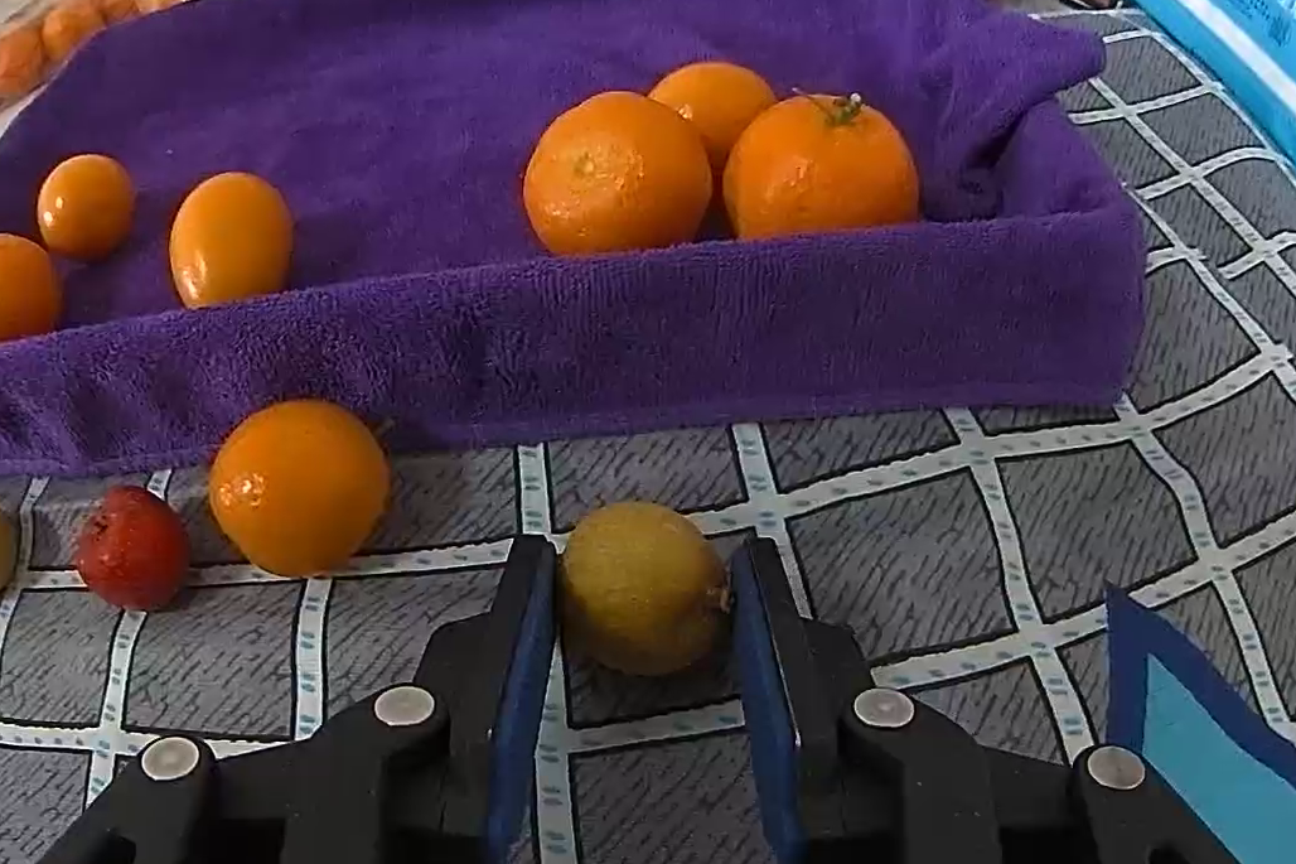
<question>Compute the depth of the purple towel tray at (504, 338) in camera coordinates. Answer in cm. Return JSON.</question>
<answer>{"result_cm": 13.3}</answer>
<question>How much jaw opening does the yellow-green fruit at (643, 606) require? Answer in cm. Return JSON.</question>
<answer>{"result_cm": 2.4}</answer>
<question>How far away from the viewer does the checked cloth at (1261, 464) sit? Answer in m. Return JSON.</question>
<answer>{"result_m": 0.123}</answer>
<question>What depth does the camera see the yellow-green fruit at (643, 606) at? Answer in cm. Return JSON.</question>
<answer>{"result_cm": 10.5}</answer>
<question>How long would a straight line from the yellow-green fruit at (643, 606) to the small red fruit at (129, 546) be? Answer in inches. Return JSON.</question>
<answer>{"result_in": 3.8}</answer>
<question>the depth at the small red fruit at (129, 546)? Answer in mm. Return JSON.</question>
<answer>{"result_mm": 117}</answer>
